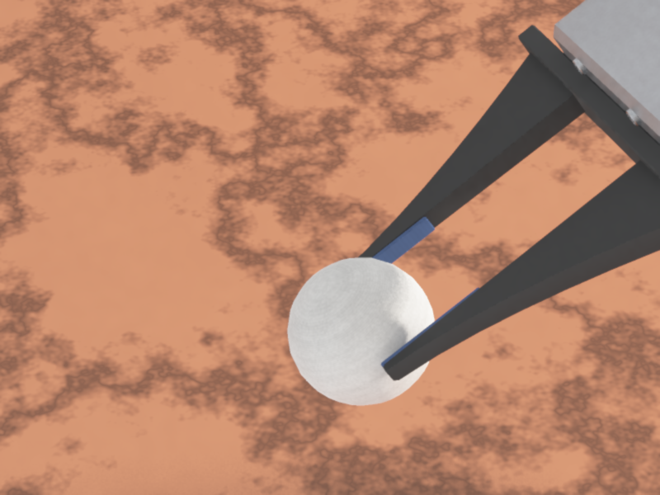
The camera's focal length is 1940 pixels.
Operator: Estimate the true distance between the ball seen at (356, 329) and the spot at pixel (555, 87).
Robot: 9.4 centimeters
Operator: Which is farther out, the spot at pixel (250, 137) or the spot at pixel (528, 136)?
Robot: the spot at pixel (250, 137)
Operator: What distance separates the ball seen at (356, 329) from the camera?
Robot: 50.4 centimeters
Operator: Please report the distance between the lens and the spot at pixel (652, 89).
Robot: 49.4 centimeters
